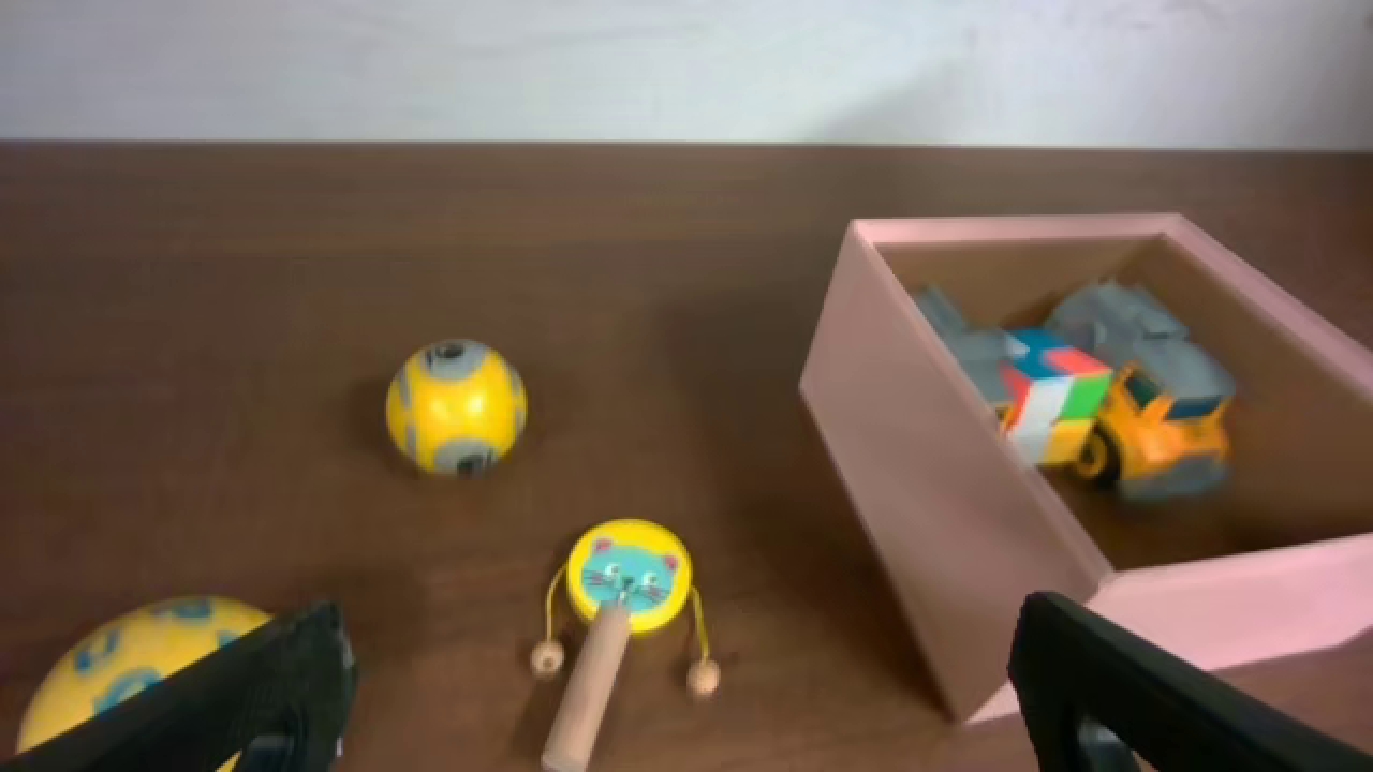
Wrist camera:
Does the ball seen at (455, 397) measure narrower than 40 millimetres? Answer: no
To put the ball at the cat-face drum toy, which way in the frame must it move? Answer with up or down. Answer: down
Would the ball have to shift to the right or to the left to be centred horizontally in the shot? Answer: right
